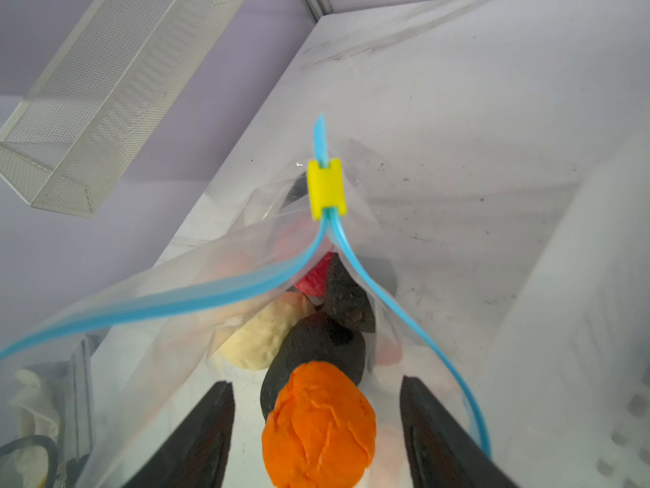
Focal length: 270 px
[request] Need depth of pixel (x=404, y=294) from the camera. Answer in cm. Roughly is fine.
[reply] 23 cm
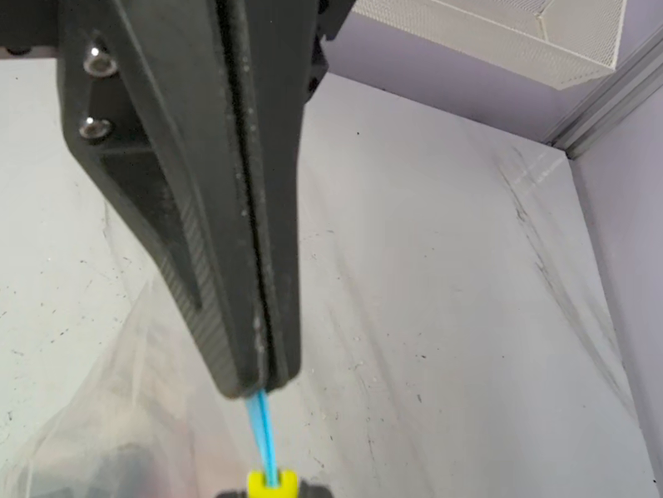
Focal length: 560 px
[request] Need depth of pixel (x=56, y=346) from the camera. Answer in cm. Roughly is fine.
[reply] 38 cm
